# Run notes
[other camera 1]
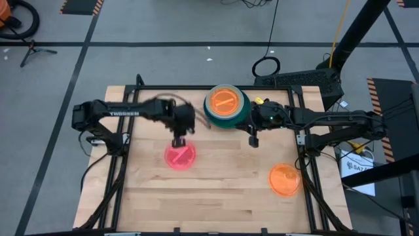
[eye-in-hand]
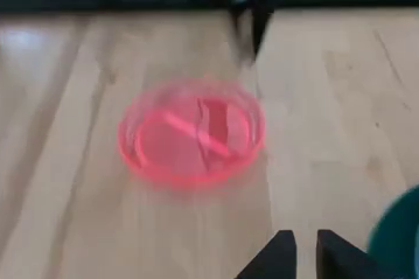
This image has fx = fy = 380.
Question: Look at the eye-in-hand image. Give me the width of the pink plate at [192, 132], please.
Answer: 159 mm

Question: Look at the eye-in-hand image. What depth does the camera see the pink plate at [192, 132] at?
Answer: 418 mm

